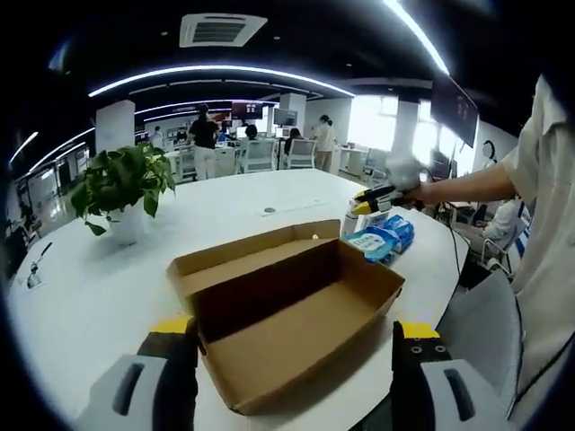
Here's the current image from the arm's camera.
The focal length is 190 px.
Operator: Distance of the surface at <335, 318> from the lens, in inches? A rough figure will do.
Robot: About 12 in
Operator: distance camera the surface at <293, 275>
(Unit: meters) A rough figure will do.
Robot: About 0.31 m
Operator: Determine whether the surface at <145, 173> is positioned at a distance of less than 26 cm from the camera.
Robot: No
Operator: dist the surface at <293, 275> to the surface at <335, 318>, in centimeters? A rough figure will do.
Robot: About 11 cm
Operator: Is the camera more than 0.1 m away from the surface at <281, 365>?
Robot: Yes
